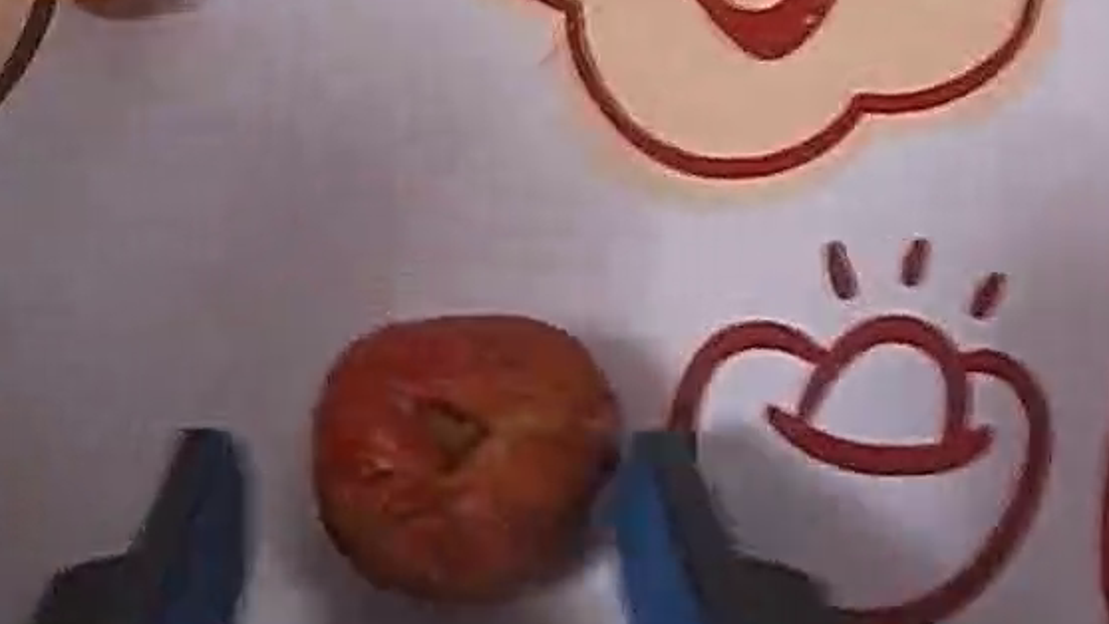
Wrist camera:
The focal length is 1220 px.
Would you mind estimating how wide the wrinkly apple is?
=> approximately 1.2 inches
